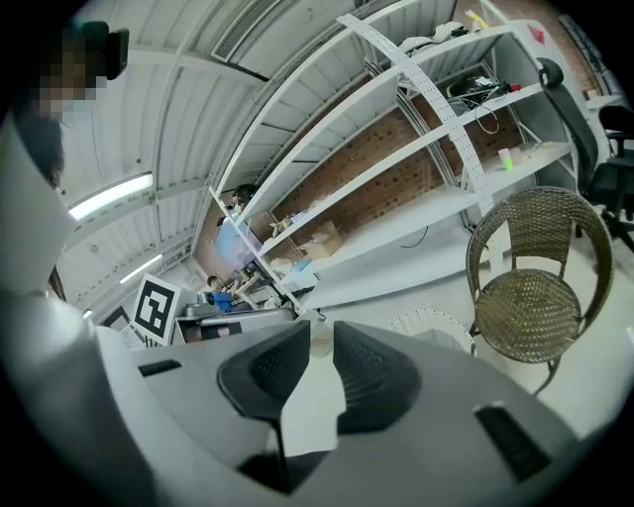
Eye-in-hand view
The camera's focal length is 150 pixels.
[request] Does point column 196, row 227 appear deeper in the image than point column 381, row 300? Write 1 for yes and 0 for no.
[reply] 1
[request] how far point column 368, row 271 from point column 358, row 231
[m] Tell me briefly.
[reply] About 0.45 m.
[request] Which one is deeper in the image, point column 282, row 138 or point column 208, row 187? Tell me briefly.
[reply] Point column 208, row 187 is further away.
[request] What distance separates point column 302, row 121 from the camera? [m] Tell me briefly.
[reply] Approximately 1.23 m.
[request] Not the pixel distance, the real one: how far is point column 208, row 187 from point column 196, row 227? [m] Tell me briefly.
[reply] roughly 1.36 m
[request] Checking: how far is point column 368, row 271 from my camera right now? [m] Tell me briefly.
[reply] About 1.57 m.
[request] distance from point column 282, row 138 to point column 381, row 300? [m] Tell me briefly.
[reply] Close to 1.91 m.
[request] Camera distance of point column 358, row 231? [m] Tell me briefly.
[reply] Looks like 1.53 m.
